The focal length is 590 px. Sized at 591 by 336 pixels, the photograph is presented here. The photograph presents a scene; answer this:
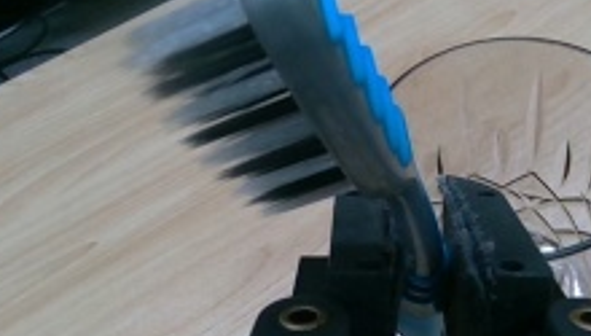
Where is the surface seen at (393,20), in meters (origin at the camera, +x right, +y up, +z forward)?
(0.060, 0.090, 0.354)

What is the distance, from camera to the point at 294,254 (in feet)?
0.874

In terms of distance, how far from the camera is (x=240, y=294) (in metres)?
0.261

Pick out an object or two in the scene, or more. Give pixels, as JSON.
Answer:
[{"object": "upright cut-glass tumbler", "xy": [541, 154]}]

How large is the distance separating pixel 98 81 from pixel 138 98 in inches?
1.55

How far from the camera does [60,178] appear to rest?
34.2cm

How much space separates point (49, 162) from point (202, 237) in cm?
12.2

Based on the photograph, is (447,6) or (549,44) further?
(447,6)

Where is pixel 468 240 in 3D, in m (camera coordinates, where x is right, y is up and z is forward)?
(0.027, -0.011, 0.088)

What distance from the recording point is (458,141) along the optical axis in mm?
198

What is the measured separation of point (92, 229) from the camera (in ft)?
1.017

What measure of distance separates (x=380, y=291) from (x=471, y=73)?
123 mm

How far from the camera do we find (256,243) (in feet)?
0.907

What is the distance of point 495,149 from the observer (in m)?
0.202

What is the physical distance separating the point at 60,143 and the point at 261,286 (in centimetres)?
17.2

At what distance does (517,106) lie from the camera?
0.187 m

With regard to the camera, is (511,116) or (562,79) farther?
(511,116)

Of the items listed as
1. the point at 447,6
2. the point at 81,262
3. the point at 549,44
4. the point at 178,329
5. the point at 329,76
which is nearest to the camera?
the point at 329,76
